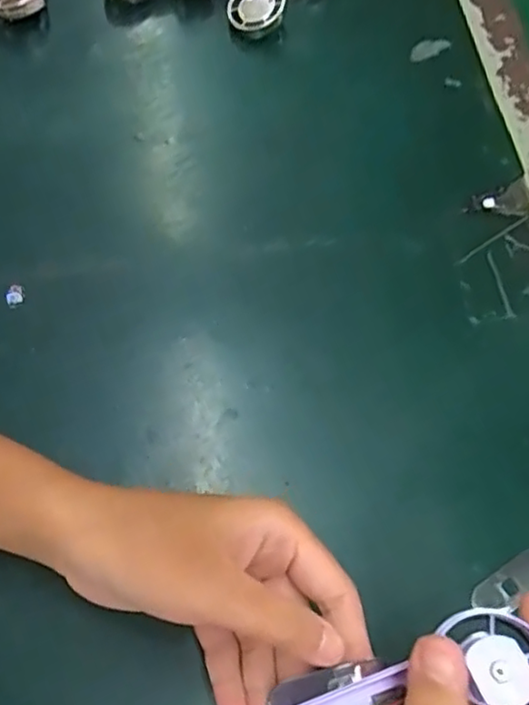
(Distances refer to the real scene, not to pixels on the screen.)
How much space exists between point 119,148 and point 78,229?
67mm

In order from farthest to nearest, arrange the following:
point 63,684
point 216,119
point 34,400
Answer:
point 216,119
point 34,400
point 63,684

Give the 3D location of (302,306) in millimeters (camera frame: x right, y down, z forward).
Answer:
(22, -26, 389)

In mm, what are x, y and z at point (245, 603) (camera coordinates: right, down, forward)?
(-7, 92, 219)

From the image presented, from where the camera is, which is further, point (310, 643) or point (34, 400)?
point (34, 400)

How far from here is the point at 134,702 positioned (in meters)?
0.27

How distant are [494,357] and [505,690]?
0.715 ft

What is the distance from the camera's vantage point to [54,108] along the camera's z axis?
0.43 metres

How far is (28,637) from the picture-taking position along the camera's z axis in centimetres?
27.2

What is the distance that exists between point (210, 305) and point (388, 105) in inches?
7.22

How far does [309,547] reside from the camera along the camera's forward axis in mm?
242

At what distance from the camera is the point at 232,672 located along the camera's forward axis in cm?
24.3

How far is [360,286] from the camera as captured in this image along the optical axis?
0.39m

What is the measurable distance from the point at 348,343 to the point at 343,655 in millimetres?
197

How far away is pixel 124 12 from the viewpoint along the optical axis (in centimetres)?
46.8

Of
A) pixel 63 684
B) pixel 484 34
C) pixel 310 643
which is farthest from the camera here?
pixel 484 34

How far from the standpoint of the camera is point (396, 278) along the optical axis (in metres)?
0.39

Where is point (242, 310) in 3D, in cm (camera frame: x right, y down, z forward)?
(-1.4, -2.4, 38.6)

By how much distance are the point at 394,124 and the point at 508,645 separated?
1.109ft

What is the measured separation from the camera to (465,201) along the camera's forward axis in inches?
16.38

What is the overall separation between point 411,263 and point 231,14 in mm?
224

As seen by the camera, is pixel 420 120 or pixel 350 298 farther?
pixel 420 120
